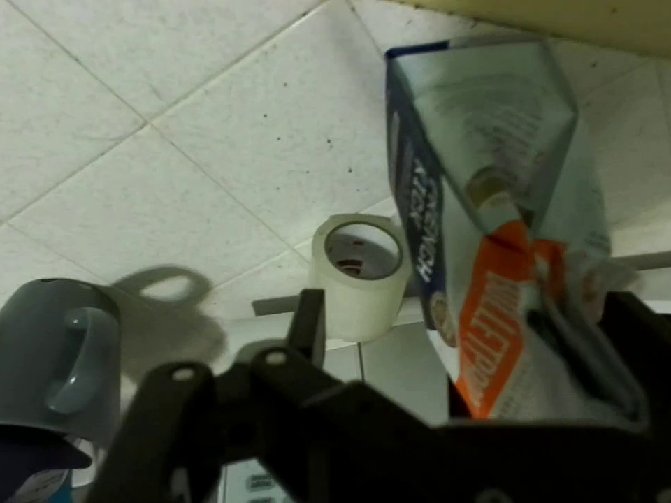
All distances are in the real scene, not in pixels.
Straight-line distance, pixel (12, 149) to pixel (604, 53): 28.5 cm.
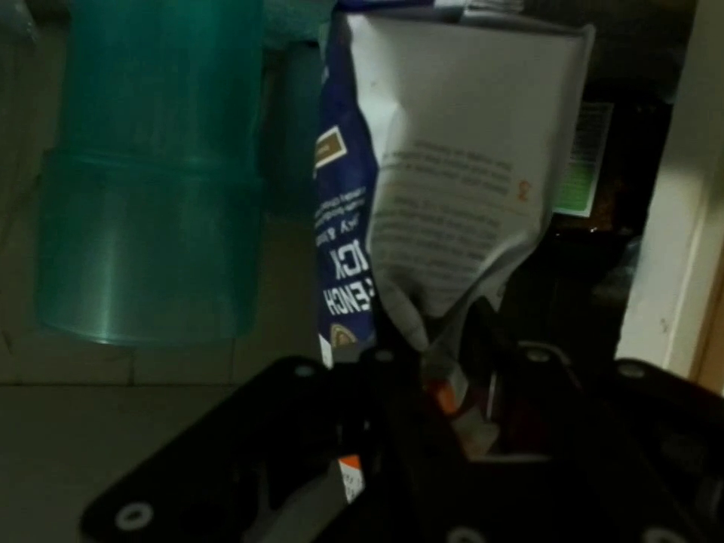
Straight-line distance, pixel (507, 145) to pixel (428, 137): 2.1 cm.
